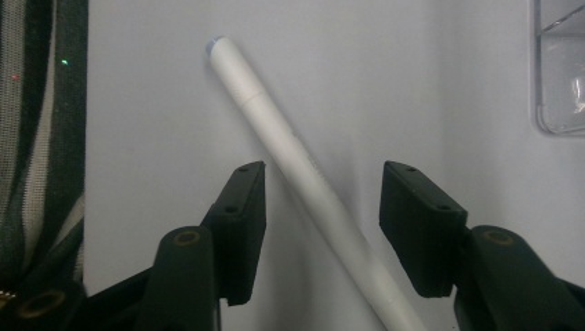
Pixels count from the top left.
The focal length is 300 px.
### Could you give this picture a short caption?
Gripper over a white pen-like stick

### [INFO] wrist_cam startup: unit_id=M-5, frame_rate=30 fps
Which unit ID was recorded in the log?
The log recorded the unit ID as M-5.

### Between the pen @ (304,171) and the spot at pixel (66,32), how much farther out is the latter in mm? Number only.
29

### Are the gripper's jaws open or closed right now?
Open

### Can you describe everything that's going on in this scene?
Two dark gripper fingers reach in from the bottom of the view, on either side of a slim white pen-like object lying diagonally on a plain pale surface. Striped fabric in dark green and lighter tones runs down the left edge, and part of a clear plastic container shows at the top right.

